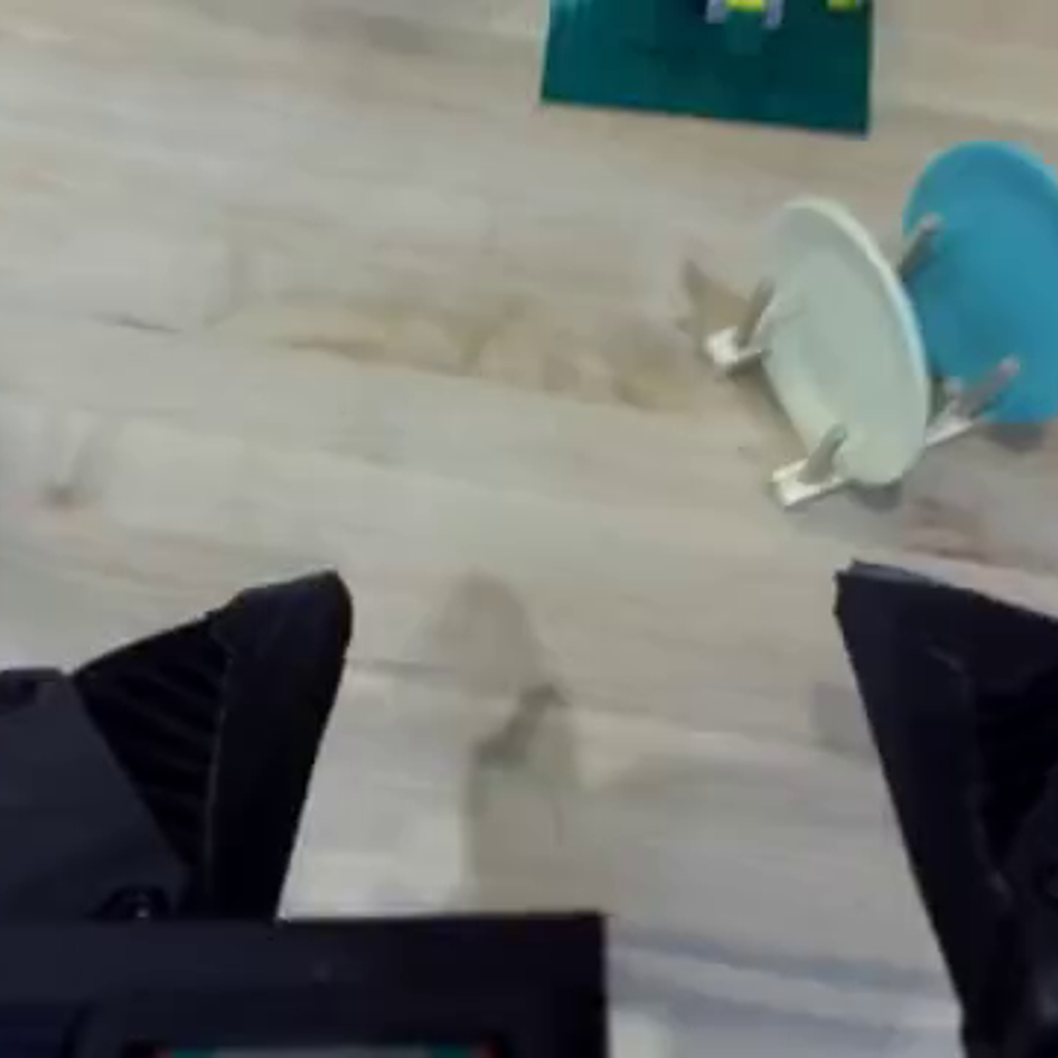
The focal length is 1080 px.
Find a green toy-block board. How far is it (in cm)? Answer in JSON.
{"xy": [642, 57], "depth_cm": 52.6}
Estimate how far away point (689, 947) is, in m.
0.42
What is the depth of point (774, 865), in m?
0.43
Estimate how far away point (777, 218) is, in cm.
41.8
